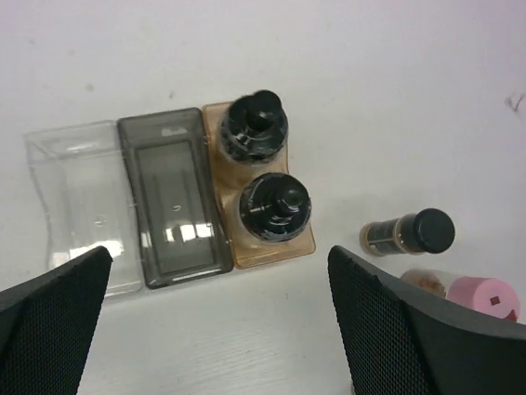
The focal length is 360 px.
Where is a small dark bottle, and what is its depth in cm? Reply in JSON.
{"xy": [427, 231], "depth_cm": 31.8}
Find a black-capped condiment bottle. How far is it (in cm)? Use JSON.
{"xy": [254, 123], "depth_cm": 28.3}
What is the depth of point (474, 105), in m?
0.471
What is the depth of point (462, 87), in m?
0.472
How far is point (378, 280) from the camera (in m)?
0.109
